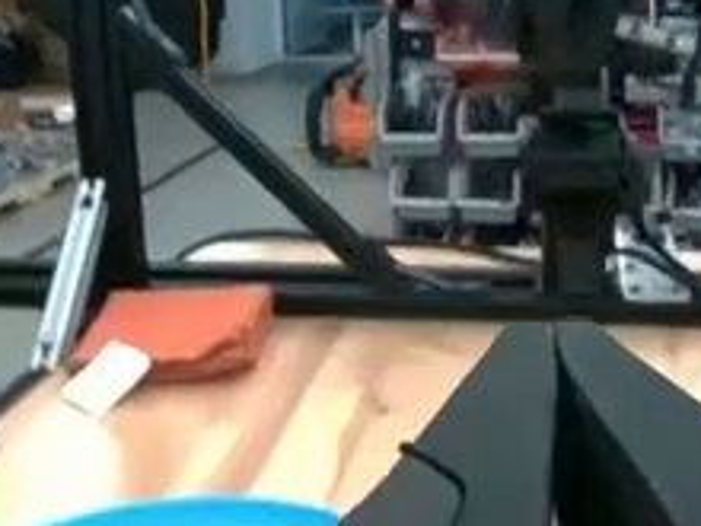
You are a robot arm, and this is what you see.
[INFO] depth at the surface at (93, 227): 776 mm
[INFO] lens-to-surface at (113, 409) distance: 661 mm
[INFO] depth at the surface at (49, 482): 582 mm
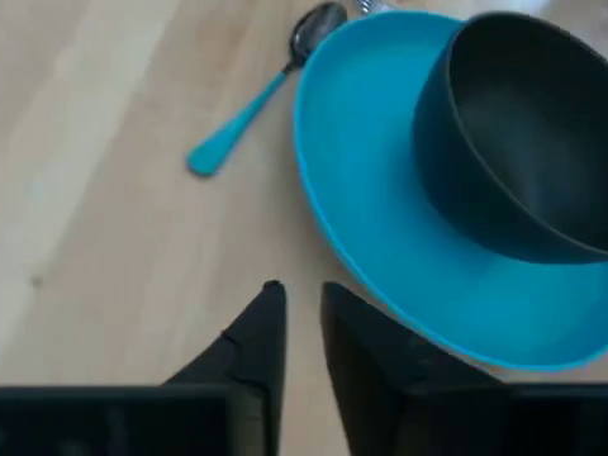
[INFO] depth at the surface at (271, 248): 226 mm
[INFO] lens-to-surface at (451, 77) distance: 248 mm
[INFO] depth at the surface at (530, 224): 188 mm
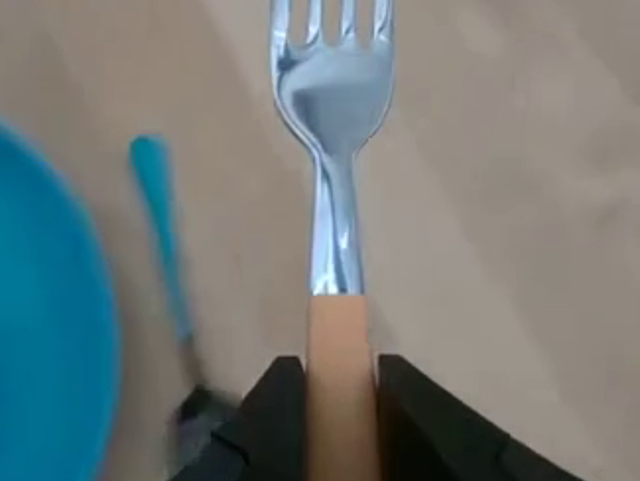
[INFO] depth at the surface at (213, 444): 71 mm
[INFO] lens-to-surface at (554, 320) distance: 260 mm
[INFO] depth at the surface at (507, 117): 288 mm
